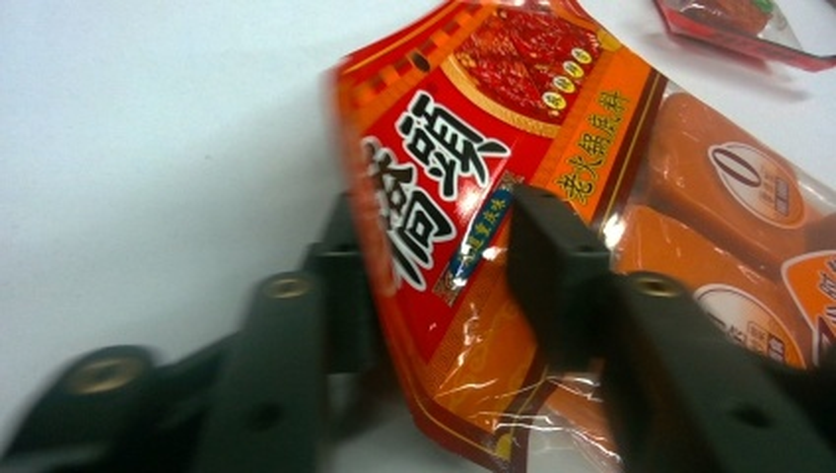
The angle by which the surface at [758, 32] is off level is 19 degrees.
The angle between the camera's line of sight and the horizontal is 57 degrees.
